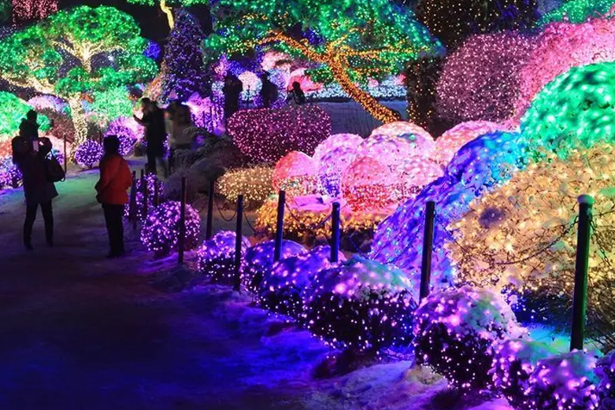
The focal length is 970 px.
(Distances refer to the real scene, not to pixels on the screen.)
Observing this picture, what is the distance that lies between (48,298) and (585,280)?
619 centimetres

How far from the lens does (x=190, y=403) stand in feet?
21.0

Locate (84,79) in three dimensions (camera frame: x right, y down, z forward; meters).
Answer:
(-7.29, -4.10, 31.68)

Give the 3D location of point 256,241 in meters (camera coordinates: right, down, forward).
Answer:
(-0.70, 0.49, 13.24)

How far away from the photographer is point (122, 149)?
29.6 meters

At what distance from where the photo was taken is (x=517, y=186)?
7120 mm

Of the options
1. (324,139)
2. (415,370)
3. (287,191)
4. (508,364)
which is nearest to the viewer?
(508,364)

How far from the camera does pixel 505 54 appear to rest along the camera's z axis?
16896mm

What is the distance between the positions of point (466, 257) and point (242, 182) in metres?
9.08

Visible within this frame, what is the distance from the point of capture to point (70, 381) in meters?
6.93

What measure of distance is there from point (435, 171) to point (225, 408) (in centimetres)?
639

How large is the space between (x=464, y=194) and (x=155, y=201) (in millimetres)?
7799

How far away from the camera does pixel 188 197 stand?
1732cm

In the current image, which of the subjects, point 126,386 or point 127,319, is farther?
point 127,319

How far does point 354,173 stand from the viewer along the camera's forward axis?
1232 cm

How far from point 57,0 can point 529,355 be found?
5696 centimetres

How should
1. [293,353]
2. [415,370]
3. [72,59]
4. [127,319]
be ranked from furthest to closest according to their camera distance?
1. [72,59]
2. [127,319]
3. [293,353]
4. [415,370]

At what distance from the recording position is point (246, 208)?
16060mm

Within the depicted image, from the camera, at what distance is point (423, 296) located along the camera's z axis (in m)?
6.99

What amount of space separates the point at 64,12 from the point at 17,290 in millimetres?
23970

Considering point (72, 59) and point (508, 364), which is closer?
point (508, 364)

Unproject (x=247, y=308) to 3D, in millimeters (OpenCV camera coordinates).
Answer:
(-565, 973, 9220)

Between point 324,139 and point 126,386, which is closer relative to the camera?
point 126,386
